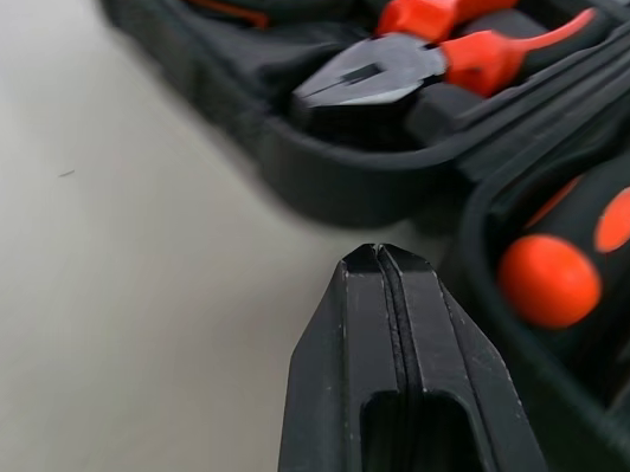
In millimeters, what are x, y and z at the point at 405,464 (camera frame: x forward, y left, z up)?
(60, -12, -30)

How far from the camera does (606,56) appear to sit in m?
0.15

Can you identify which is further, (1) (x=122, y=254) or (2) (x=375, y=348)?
(1) (x=122, y=254)

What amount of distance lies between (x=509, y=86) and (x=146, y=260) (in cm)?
11.0

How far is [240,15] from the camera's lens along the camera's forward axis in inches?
4.79

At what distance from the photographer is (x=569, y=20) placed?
0.18 metres

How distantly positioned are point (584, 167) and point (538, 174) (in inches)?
0.90

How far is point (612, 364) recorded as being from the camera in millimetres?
90

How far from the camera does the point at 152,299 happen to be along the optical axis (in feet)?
0.32

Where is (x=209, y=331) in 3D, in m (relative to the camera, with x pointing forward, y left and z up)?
(0.094, 0.021, -0.019)

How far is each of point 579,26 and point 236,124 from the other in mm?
138

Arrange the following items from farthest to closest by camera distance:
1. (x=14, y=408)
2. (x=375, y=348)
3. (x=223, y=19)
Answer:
(x=223, y=19) → (x=14, y=408) → (x=375, y=348)

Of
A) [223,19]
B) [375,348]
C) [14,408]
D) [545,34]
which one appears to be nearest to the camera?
[375,348]

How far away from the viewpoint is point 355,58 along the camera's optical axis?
11.9 centimetres

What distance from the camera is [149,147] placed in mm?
124

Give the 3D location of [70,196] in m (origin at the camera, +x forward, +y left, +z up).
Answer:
(0.109, 0.056, 0.009)

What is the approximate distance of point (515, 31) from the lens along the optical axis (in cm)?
15.9

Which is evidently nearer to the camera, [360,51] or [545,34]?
[360,51]

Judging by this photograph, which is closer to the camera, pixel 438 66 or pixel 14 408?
pixel 14 408

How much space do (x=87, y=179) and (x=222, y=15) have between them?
5.4cm

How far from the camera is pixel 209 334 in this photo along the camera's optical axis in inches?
3.67
